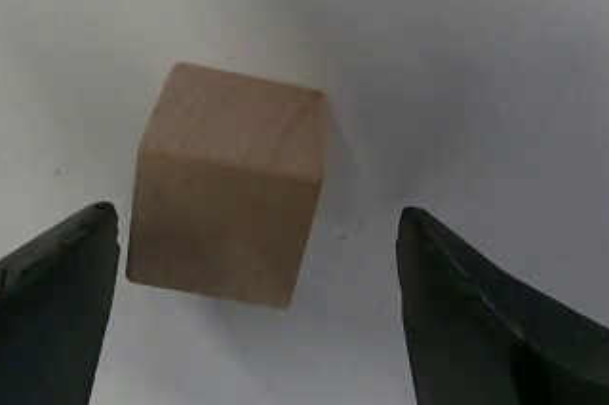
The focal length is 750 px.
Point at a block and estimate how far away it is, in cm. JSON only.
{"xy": [231, 166], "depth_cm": 11.9}
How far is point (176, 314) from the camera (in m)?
0.176
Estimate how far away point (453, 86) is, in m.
0.140
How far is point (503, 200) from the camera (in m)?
0.153
